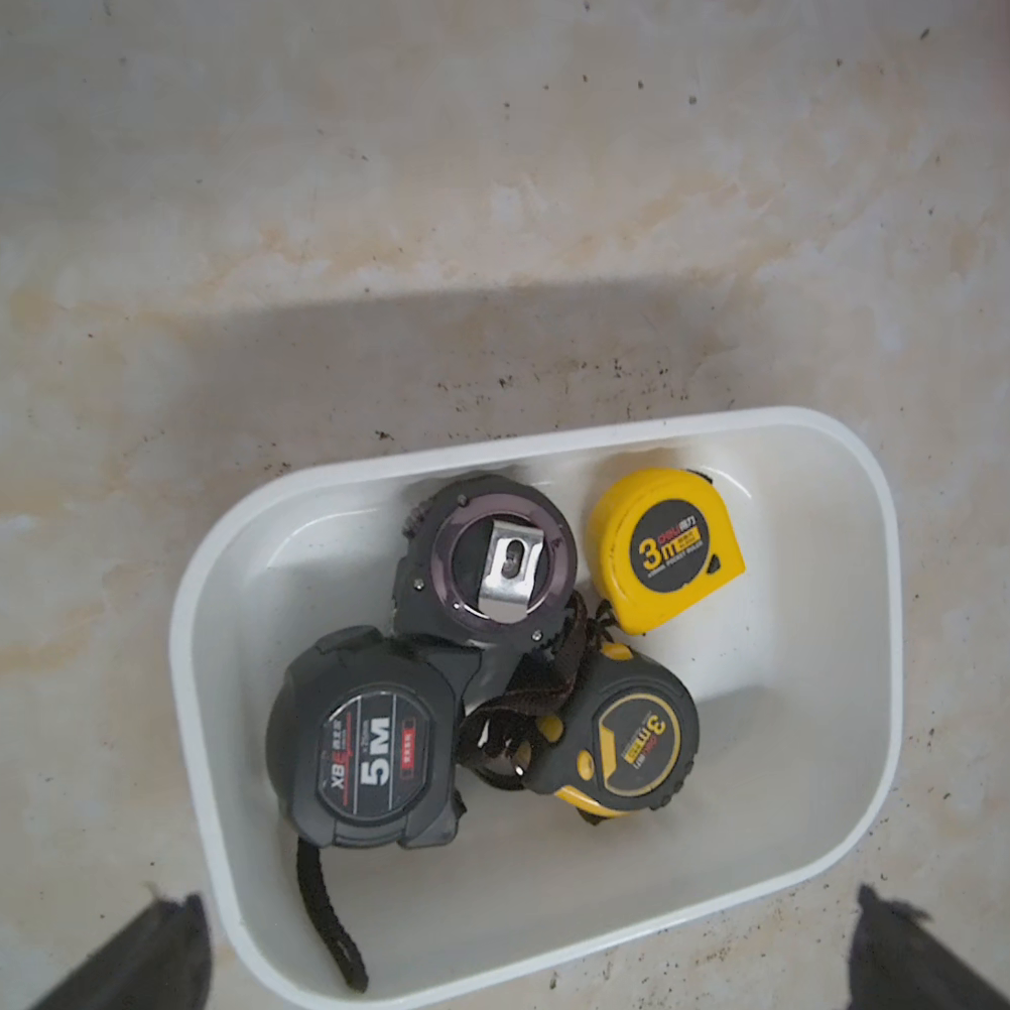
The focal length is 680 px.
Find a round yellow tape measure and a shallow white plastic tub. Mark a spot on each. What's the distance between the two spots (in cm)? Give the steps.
Round yellow tape measure: at (661, 537), depth ≈ 25.3 cm
Shallow white plastic tub: at (540, 886), depth ≈ 24.3 cm
Difference across the image ≈ 12.5 cm
Depth difference = 25.3 − 24.3 = 1.0 cm
Straight-line distance = √(difference across the image² + depth difference²) = √(12.5² + 1.0²) = 12.5 cm
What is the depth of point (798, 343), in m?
0.296
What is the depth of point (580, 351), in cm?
27.1
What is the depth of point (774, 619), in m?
0.300
